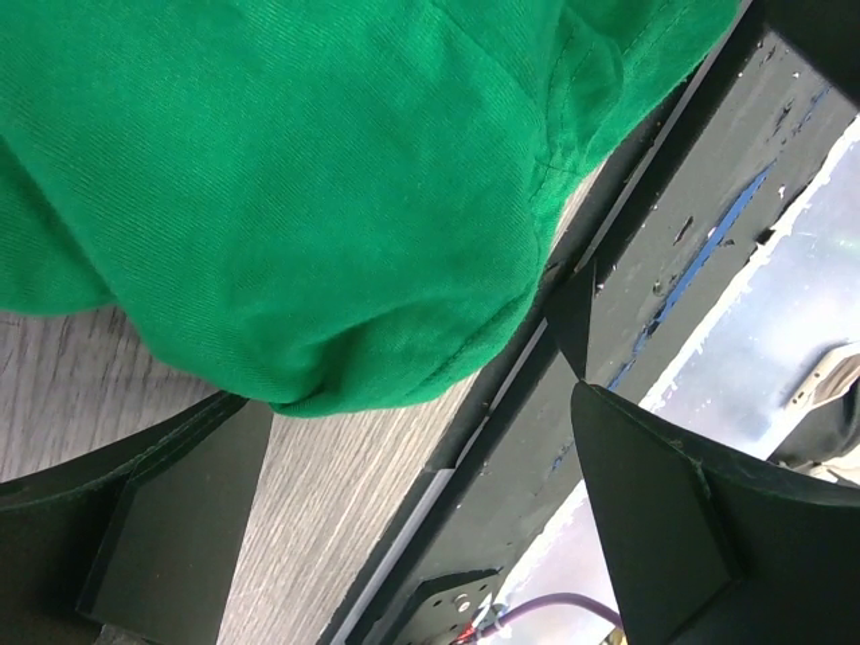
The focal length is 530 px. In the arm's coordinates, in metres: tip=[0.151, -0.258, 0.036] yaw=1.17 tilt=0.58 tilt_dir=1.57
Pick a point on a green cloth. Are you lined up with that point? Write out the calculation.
Green cloth: at (312, 191)
Where the gripper would land: (419, 390)
Offset right in the image ≈ -0.024 m
Offset up in the image ≈ 0.068 m
Image right, in the arm's axes = (cos(yaw), sin(yaw)) = (cos(1.17), sin(1.17)) = (0.390, 0.921)
Image up, in the arm's axes = (-sin(yaw), cos(yaw)) = (-0.921, 0.390)
Move = offset right × image right + offset up × image up = -0.024 × (0.390, 0.921) + 0.068 × (-0.921, 0.390) = (-0.072, 0.004) m
Goal = tip + move = (0.151, -0.258) + (-0.072, 0.004) = (0.079, -0.254) m
Length of the move = √((-0.072)² + 0.004²) = 0.072 m
Lined up (within 0.02 m)? 0.072 ≥ 0.02, so no
